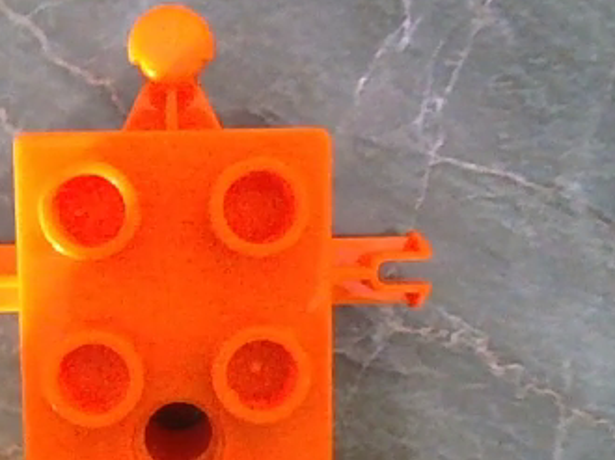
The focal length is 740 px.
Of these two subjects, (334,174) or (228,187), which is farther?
(334,174)

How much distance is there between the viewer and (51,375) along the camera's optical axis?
0.066m

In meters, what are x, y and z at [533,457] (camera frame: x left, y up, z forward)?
(-0.029, -0.030, 0.100)

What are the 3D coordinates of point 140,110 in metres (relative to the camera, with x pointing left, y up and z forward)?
(0.018, 0.013, 0.077)

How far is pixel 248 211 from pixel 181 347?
1.5cm

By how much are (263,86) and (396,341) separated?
3.6 cm

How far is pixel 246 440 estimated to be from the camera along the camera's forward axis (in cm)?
7.2

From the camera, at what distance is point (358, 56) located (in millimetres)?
94

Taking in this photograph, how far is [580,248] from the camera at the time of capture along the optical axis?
101mm

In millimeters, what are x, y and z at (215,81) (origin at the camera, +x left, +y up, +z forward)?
(12, 18, 91)

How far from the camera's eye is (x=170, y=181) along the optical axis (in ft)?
0.227

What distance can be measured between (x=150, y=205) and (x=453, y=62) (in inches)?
1.84

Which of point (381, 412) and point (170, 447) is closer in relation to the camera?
point (170, 447)

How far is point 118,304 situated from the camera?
6.9 centimetres

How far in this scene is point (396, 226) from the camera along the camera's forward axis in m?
0.096

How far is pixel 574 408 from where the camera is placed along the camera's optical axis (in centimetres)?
10.1

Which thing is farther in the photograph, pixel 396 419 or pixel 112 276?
pixel 396 419

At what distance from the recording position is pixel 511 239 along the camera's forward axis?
99mm

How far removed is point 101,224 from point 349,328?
0.039 m

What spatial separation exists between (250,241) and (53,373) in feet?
0.074

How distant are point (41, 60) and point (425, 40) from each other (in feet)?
0.157
